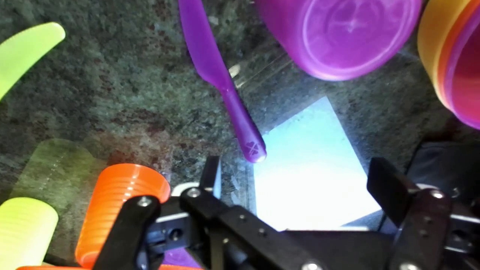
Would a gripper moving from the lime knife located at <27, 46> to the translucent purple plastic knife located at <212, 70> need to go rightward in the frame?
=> Yes
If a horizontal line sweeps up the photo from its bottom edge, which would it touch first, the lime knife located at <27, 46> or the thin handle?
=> The thin handle
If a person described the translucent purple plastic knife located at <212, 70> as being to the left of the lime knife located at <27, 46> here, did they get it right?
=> No
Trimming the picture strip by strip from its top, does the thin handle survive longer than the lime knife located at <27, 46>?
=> Yes
